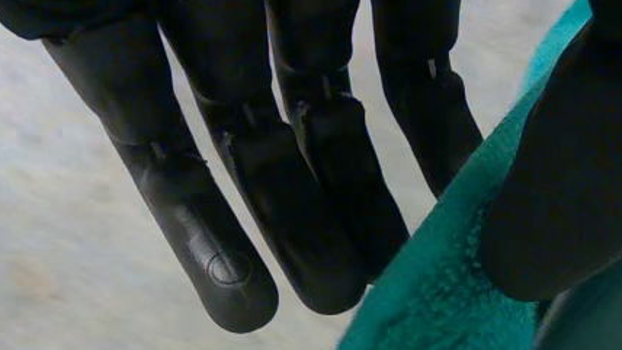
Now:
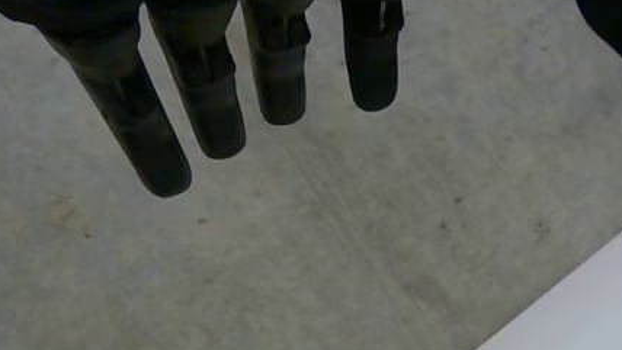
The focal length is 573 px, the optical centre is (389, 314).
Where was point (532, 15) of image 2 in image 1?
out of view
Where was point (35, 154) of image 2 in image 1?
out of view
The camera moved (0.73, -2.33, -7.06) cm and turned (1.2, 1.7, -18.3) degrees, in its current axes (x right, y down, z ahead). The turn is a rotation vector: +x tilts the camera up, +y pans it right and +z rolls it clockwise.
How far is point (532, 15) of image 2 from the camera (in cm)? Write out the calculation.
Same point in image 1: out of view, so can't triangulate
Estimated depth ≈ 75.2 cm
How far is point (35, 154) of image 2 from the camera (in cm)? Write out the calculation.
Same point in image 1: out of view, so can't triangulate
Estimated depth ≈ 60.3 cm
